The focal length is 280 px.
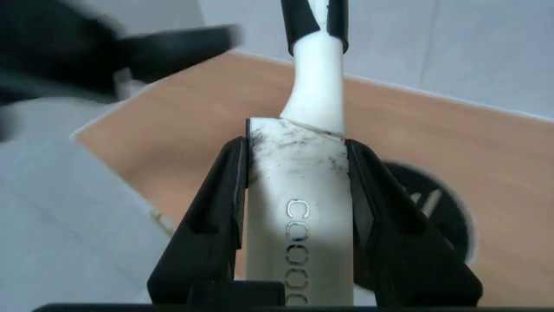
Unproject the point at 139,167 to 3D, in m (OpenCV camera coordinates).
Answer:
(-0.349, 0.032, 0.723)

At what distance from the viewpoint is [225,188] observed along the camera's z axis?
10.3cm

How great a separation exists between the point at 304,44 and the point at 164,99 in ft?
3.102

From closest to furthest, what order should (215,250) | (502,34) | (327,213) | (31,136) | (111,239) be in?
(215,250)
(327,213)
(502,34)
(31,136)
(111,239)

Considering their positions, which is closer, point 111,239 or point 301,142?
point 301,142

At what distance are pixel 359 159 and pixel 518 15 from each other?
0.636 meters

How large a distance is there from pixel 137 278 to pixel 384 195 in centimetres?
139.4

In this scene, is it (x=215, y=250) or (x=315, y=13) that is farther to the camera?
(x=315, y=13)

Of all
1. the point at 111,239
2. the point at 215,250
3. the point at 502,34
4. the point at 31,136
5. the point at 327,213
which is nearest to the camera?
the point at 215,250

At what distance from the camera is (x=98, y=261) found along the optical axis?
3.470 ft

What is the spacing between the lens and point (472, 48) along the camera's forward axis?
0.603 m

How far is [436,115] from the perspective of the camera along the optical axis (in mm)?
685

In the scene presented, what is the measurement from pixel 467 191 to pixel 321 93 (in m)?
0.513

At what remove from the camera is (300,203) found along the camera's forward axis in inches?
4.58

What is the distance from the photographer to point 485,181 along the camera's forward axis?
20.58 inches

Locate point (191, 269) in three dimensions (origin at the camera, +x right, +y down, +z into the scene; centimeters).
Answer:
(-2.2, 3.0, 7.4)

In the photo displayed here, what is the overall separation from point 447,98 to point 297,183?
2.427ft

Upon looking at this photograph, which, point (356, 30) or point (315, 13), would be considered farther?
point (356, 30)

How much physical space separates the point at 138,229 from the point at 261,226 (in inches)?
47.38

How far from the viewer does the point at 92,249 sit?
40.39 inches

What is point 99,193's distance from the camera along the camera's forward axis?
3.227 feet

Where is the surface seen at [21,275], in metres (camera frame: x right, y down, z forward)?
(-0.796, 0.374, 0.880)

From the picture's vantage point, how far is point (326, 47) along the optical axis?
0.438ft
